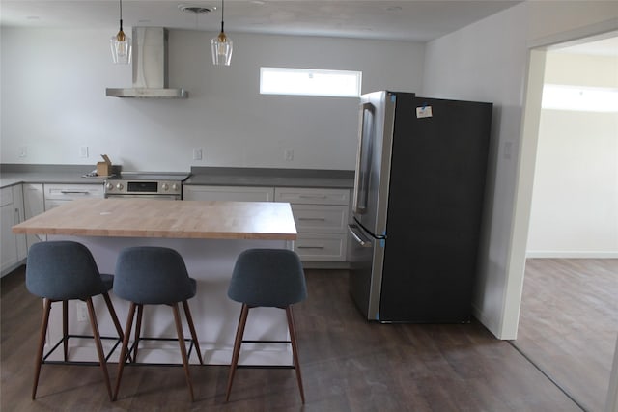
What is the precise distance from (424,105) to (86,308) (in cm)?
257

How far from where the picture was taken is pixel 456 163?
11.4 ft

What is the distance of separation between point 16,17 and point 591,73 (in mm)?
5814

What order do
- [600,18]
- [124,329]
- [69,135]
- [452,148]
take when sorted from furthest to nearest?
[69,135], [452,148], [124,329], [600,18]

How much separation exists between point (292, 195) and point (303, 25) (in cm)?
158

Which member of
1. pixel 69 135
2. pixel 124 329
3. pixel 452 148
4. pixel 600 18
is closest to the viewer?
pixel 600 18

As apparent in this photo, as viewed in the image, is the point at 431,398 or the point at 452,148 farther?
the point at 452,148

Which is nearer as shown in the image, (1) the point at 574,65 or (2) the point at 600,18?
(2) the point at 600,18

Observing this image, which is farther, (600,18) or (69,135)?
(69,135)

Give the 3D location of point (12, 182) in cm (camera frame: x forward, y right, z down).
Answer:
(426, -267, -21)

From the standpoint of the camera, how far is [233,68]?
16.4ft

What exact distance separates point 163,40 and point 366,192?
263 centimetres

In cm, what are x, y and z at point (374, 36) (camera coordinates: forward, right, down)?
(479, 66, -172)

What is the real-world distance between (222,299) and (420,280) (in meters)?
1.53

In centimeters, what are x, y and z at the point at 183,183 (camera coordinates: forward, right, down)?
(456, -120, -21)

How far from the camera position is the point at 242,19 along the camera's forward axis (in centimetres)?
414

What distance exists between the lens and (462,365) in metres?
3.04

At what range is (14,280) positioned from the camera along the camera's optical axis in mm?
4250

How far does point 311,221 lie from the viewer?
186 inches

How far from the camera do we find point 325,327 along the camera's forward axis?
3.53 m

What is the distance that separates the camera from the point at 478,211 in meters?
3.54

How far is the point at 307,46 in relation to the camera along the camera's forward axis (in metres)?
5.01

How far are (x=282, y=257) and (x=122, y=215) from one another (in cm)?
105
